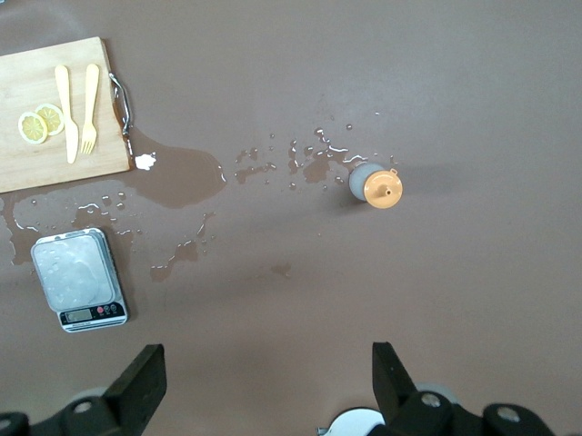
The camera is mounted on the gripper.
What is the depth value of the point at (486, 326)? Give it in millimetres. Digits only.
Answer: 677
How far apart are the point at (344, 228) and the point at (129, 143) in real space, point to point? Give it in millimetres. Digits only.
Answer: 438
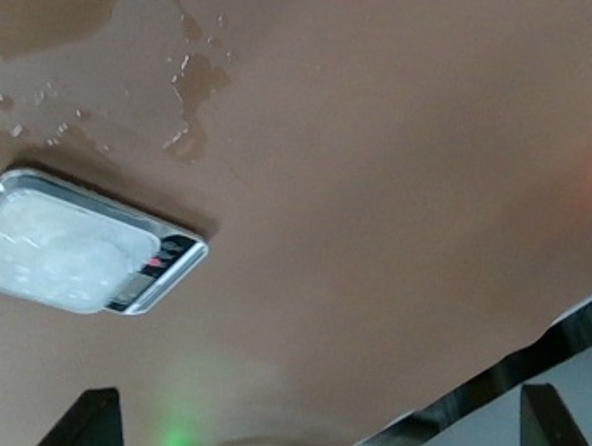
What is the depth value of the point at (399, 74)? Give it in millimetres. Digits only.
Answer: 581
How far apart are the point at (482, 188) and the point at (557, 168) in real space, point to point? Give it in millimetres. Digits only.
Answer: 84
